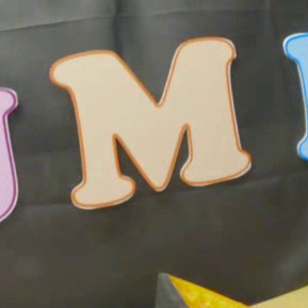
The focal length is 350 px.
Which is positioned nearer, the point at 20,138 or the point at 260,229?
the point at 20,138

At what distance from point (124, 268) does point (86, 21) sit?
1.765 feet

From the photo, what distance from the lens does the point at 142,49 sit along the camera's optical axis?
2.039ft

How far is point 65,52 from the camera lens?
59.6 cm

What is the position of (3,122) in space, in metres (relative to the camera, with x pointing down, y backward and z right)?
(-0.065, -0.580, -0.266)

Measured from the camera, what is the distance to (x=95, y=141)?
23.94 inches

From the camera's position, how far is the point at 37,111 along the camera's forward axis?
0.590m

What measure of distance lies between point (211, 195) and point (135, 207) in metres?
0.149

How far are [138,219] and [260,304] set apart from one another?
14.94 inches

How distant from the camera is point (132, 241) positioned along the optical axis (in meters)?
0.633

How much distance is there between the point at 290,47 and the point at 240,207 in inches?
15.56

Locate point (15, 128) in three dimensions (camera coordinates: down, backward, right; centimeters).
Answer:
(-5.2, -58.4, -24.4)

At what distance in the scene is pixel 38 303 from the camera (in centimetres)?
60.7

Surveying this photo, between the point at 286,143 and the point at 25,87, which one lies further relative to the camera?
the point at 286,143

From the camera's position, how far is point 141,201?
2.072 ft

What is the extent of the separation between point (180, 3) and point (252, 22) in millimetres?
160

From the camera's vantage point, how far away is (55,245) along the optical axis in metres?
0.606

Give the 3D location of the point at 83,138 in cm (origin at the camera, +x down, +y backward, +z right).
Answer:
(-3.2, -60.4, -12.3)

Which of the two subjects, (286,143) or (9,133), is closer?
(9,133)

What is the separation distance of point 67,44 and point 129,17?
0.439 feet

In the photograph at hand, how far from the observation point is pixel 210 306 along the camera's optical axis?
0.386 ft
